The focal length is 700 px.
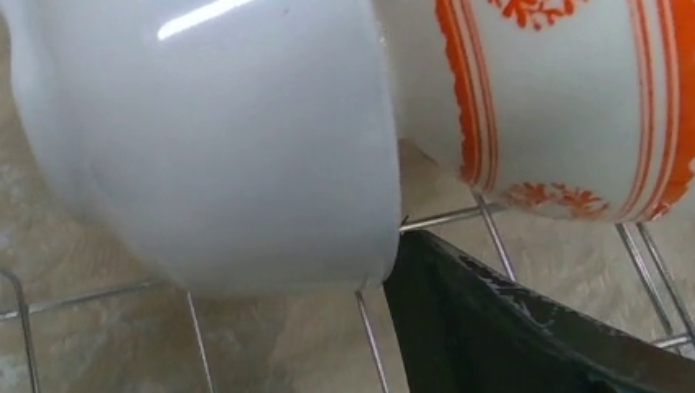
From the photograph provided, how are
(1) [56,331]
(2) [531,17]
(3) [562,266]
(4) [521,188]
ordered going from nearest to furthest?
(2) [531,17] < (4) [521,188] < (1) [56,331] < (3) [562,266]

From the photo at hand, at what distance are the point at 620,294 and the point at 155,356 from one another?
0.474 feet

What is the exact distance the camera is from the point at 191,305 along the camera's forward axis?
0.206 m

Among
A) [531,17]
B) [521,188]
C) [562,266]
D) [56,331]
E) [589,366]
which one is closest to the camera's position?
[589,366]

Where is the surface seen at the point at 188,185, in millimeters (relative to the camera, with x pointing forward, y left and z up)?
(102, 24, 2)

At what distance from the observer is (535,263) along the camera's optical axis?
235mm

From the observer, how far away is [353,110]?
0.100 m

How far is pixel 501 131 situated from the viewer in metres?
0.131

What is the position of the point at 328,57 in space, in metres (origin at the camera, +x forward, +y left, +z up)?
(0.096, 0.003, 0.019)

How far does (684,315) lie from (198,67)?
195mm

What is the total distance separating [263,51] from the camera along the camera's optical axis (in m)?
0.094

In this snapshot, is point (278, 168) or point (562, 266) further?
point (562, 266)

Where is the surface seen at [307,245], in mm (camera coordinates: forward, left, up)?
(112, 7, -8)

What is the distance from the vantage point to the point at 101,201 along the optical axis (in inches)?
4.32

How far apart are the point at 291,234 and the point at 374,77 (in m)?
0.028

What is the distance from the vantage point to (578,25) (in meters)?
0.113

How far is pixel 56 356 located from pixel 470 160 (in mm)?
129

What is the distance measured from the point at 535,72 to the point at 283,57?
4.6cm

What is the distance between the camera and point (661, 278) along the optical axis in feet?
0.799

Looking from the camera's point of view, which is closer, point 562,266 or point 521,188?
point 521,188

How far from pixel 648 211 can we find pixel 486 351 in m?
0.055

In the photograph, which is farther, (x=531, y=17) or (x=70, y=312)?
(x=70, y=312)

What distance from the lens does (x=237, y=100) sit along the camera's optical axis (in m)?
0.096
